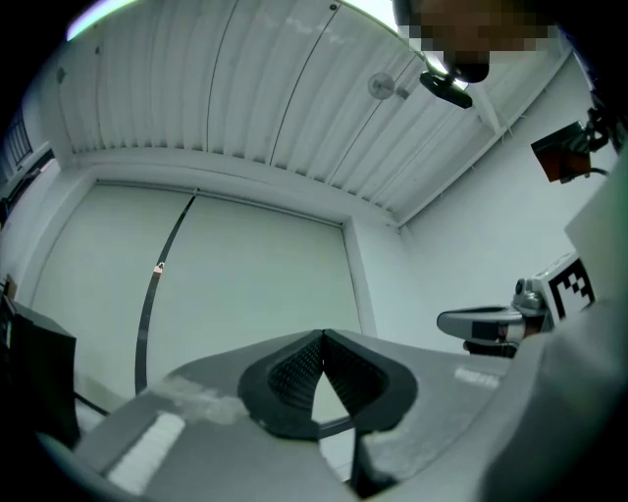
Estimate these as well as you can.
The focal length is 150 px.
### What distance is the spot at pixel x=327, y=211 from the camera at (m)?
around 1.569 metres

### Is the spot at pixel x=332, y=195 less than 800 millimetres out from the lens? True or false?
false

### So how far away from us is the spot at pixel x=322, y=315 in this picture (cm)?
around 112.1 centimetres

